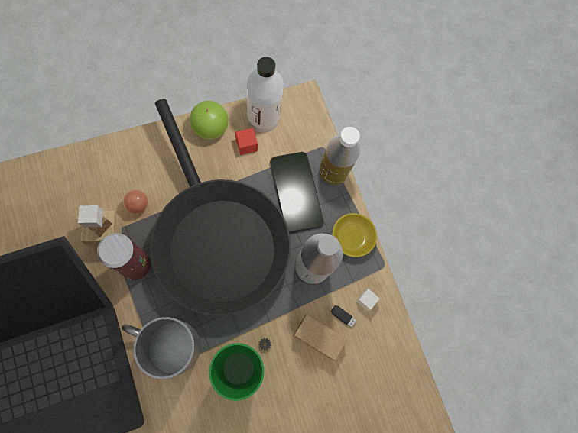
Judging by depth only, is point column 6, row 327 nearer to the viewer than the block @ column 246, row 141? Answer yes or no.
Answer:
yes
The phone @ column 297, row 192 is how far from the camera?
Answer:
roughly 34 inches
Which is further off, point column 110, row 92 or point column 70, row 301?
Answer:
point column 110, row 92
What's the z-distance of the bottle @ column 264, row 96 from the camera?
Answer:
roughly 31 inches
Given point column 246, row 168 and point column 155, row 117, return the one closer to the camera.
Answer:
point column 246, row 168
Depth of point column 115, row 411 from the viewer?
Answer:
roughly 29 inches
